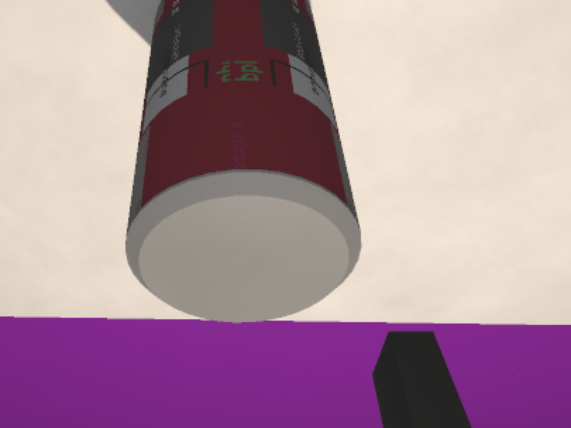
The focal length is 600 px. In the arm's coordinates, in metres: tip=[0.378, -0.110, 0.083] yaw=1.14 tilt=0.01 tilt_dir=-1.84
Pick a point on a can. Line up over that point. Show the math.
Can: pixel (238, 153)
Going straight down, the gripper lands at: (174, 207)
Gap right in the image ~ 0.017 m
Gap up in the image ~ 0.009 m
Image right, in the arm's axes = (cos(yaw), sin(yaw)) = (cos(1.14), sin(1.14)) = (0.418, 0.909)
Image up, in the arm's axes = (-sin(yaw), cos(yaw)) = (-0.909, 0.418)
Move = gap right * image right + gap up * image up = 0.017 * (0.418, 0.909) + 0.009 * (-0.909, 0.418) = (-0.001, 0.019) m
Target = tip + move = (0.378, -0.110) + (-0.001, 0.019) = (0.377, -0.091) m
Length of the move = sqrt((-0.001)**2 + 0.019**2) = 0.019 m
Lined up before moving (within 0.02 m)? 0.019 < 0.02, so yes
